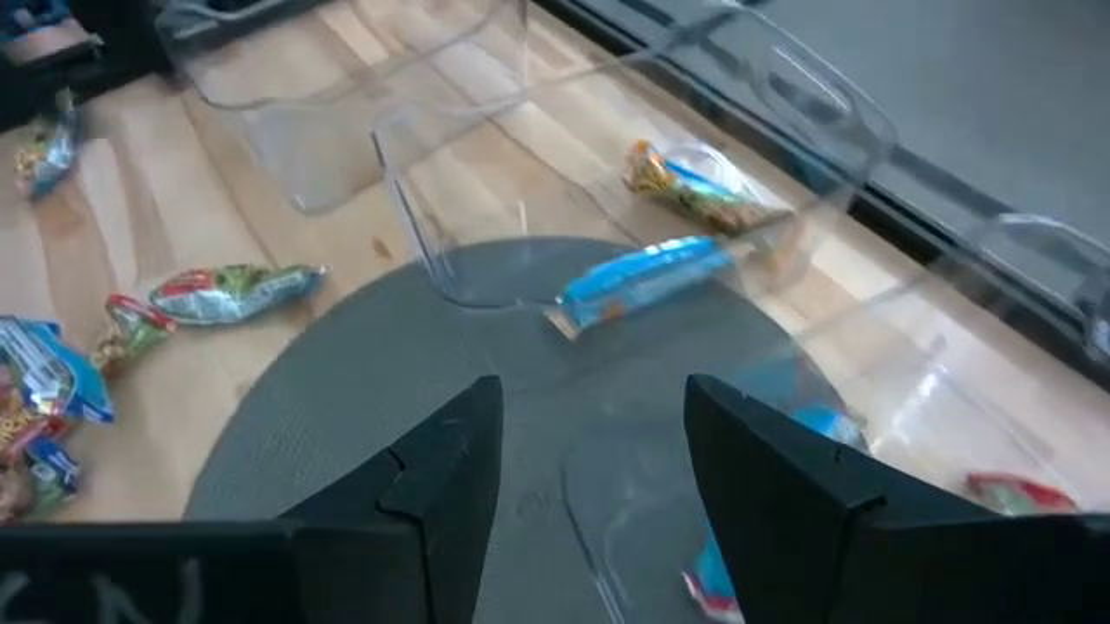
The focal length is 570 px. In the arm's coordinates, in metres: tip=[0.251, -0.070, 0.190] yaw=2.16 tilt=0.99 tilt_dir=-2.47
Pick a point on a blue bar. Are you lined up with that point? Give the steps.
Blue bar: pixel (651, 283)
Spot straight below the gripper: (625, 590)
Error right in the image ≈ 0.027 m
Error up in the image ≈ 0.160 m
Image right, in the arm's axes = (cos(yaw), sin(yaw)) = (cos(2.16), sin(2.16)) = (-0.556, 0.831)
Image up, in the arm's axes = (-sin(yaw), cos(yaw)) = (-0.831, -0.556)
Move = error right × image right + error up × image up = 0.027 × (-0.556, 0.831) + 0.160 × (-0.831, -0.556) = (-0.148, -0.067) m
Goal = tip + move = (0.251, -0.070) + (-0.148, -0.067) = (0.103, -0.137) m
Length of the move = √((-0.148)² + (-0.067)²) = 0.162 m
Lined up (within 0.02 m)? 0.162 ≥ 0.02, so no
